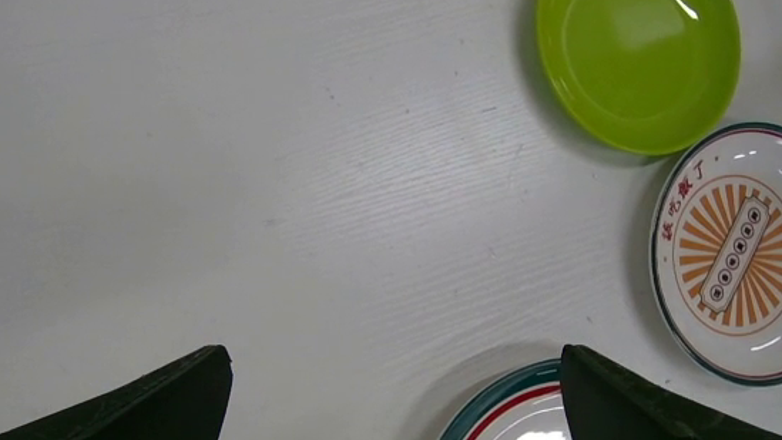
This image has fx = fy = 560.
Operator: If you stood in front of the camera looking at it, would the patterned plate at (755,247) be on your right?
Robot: No
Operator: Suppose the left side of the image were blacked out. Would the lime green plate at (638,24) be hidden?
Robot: No
